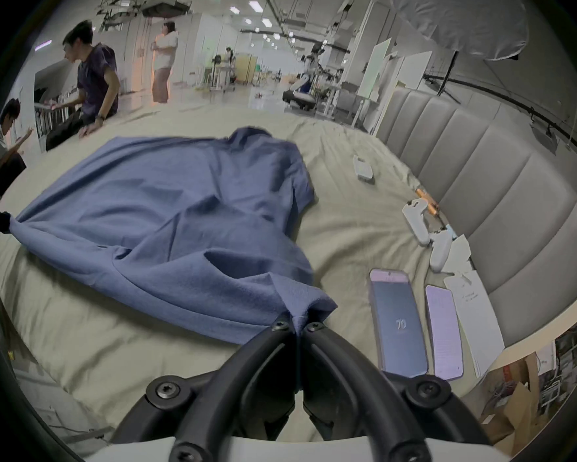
Would the shirt at pixel <174, 206> be more than 10 cm from the camera in this shot?
Answer:
yes
Tell me how far it is between the shirt at pixel <174, 206> and the spot at <195, 115>. (Unit: centimetres) Digits only.
Answer:
57.5
Is it the spot at <253, 182> or the spot at <195, 115> that's closer to the camera?
Answer:
spot at <253, 182>
Distance of the spot at <389, 305> from the lens? (Unit: centimetres) Digits only.
Answer:
20.7
How far away from the viewer does the spot at <461, 220> sit? (Unit: centimetres) Digits only.
Answer:
36.8
does the spot at <353, 303> sit further than 30 cm away from the lens
Answer:
no
